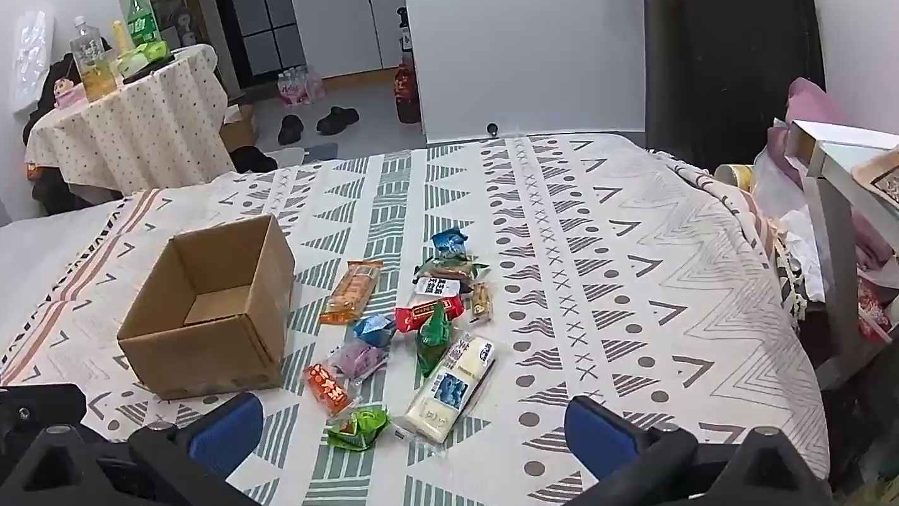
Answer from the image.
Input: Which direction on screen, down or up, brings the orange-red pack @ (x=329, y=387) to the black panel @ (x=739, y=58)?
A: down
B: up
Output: B
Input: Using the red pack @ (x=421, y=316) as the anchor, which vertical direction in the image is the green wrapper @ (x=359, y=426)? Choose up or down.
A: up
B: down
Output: B
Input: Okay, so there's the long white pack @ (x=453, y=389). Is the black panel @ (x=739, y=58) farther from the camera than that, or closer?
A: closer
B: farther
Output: B
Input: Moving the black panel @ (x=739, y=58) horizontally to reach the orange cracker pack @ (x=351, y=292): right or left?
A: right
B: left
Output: B
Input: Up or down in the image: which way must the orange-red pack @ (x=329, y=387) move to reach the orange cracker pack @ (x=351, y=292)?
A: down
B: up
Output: B
